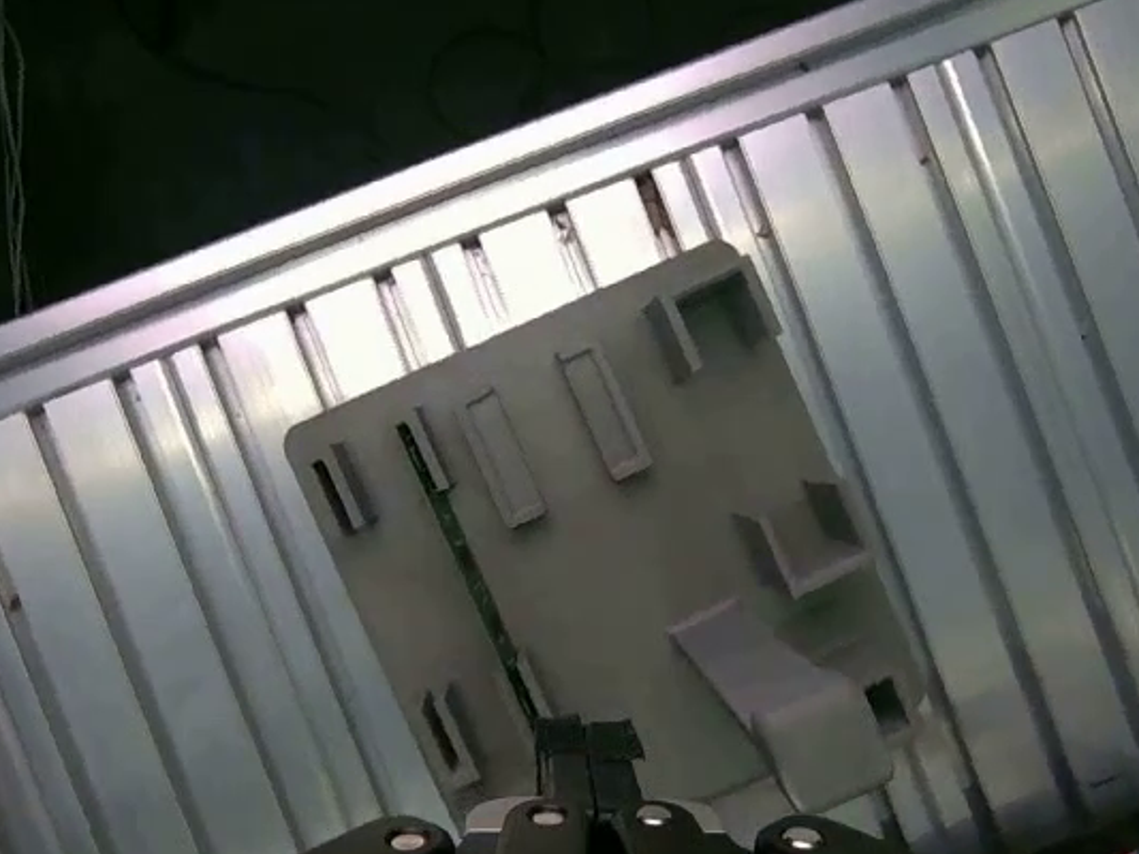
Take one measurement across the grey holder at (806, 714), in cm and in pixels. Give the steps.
Real size ≈ 2.9 cm
Edge pixels: (745, 729), (827, 670)
Size in pixels = √((827 − 745)² + (729 − 670)²) = 101 px
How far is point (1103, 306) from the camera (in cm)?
36.6
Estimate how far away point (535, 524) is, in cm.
35.3
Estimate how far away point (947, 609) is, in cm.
36.5
